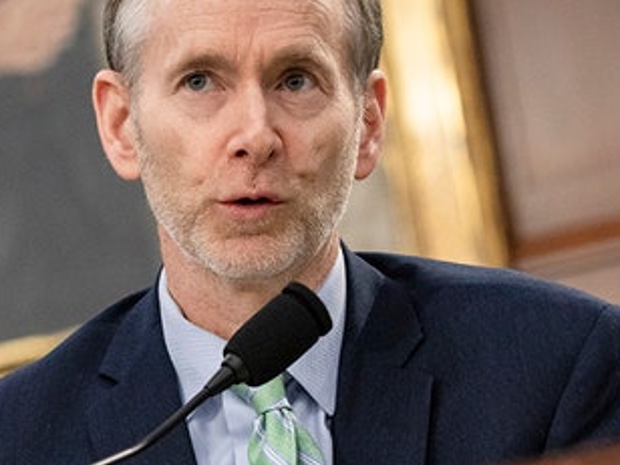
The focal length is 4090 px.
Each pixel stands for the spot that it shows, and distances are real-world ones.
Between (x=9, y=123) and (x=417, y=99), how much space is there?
109 cm

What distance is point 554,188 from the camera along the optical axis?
868cm

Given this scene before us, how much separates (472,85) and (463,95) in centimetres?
3

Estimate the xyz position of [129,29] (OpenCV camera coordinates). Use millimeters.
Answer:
(-246, -277, 5578)

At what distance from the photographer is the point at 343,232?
8714mm

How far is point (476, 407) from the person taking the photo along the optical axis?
5.12 metres

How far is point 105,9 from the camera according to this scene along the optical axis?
574 cm

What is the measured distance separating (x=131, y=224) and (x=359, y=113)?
12.0ft

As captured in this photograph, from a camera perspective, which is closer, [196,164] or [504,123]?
[196,164]

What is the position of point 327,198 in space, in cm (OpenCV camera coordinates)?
(2, -4, 528)

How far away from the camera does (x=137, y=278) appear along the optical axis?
29.9 feet

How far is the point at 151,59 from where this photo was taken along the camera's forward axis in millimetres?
5457

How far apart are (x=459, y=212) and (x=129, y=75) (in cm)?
303

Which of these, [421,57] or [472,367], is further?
[421,57]

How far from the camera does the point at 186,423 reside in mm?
5295

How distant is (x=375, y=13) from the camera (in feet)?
18.7

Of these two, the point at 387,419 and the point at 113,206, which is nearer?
the point at 387,419

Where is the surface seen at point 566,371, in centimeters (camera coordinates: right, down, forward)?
(32, 17, 513)

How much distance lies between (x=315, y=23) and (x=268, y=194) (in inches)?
11.9

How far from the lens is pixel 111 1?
565cm

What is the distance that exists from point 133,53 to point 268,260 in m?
0.48
